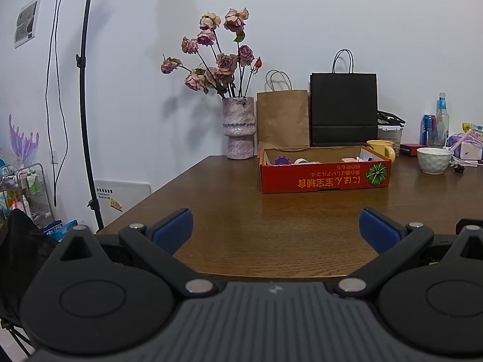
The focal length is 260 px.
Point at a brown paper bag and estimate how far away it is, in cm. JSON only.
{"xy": [282, 118], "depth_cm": 102.0}
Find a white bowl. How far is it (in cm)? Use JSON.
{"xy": [433, 160], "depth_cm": 68.5}
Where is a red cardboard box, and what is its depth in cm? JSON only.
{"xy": [329, 175], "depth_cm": 61.5}
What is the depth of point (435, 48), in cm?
97.3
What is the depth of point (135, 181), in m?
1.200
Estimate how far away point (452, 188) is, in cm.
57.0
